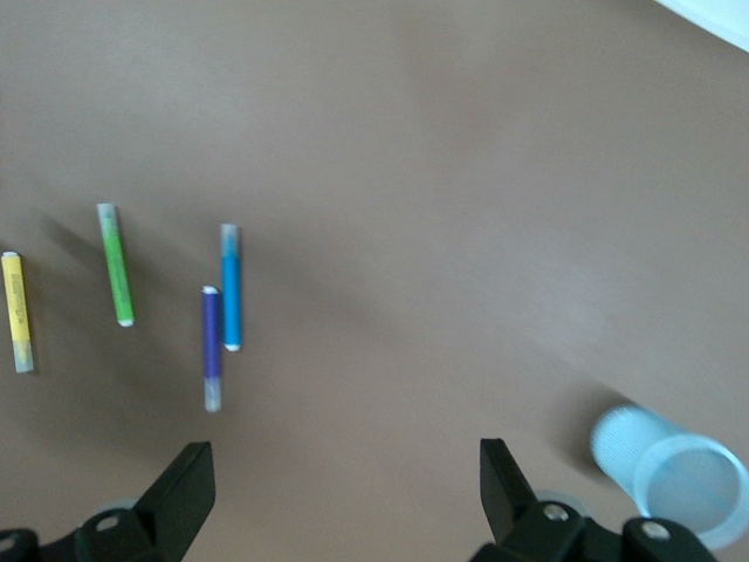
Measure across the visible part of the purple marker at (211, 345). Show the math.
True span ~ 13.5 cm
Opposite edges: (211, 286), (211, 411)
Span in pixels = 411 - 286 = 125 px
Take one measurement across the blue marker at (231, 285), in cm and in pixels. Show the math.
True span ~ 13.1 cm
Opposite edges: (230, 225), (233, 350)
Span in pixels = sqrt((233 - 230)**2 + (350 - 225)**2) = 125 px
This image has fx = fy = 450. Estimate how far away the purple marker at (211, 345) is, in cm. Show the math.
Depth = focal length * true span / span in pixels = 450 * 13.5 / 125 = 48.6 cm
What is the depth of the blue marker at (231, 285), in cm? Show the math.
Depth = focal length * true span / span in pixels = 450 * 13.1 / 125 = 47.2 cm
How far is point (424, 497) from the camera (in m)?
0.482
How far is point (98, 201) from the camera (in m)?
0.482
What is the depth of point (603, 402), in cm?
46.2
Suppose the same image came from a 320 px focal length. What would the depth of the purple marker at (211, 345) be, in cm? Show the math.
Depth = focal length * true span / span in pixels = 320 * 13.5 / 125 = 34.6 cm
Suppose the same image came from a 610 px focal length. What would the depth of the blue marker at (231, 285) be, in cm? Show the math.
Depth = focal length * true span / span in pixels = 610 * 13.1 / 125 = 63.9 cm
